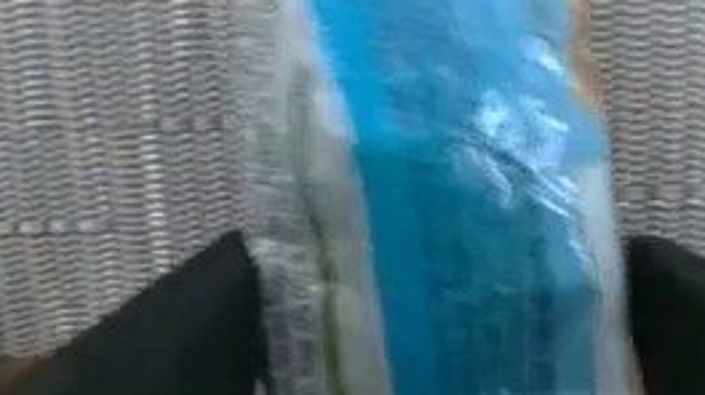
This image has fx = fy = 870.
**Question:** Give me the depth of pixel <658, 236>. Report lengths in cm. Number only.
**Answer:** 10.3

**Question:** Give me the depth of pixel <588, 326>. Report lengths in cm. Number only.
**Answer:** 8.7

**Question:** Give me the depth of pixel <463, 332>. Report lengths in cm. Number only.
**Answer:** 8.8

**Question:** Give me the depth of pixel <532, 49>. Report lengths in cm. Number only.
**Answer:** 8.2

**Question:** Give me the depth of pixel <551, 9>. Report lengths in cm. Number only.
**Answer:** 8.2

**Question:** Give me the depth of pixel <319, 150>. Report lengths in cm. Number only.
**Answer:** 8.5

